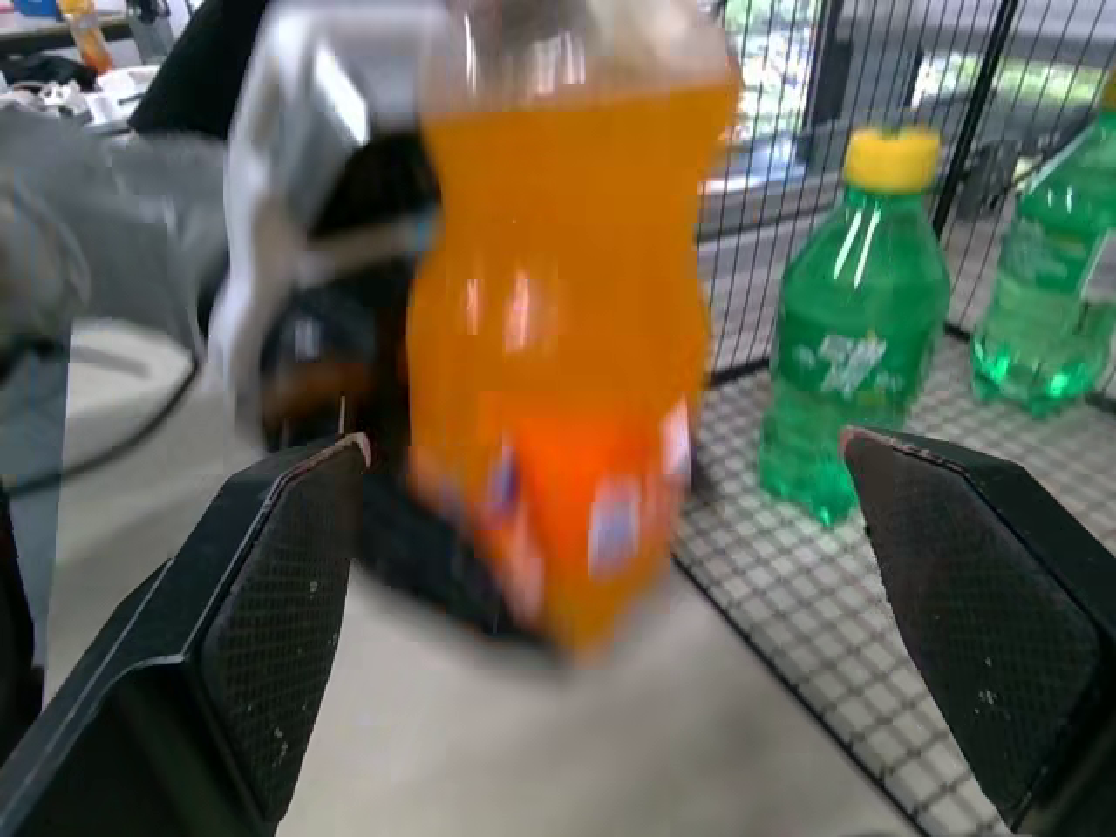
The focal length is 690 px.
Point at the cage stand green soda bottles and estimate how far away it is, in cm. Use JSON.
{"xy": [855, 332], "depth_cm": 25.1}
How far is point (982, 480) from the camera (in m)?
0.074
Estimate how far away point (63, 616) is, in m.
0.275
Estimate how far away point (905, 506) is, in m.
0.086
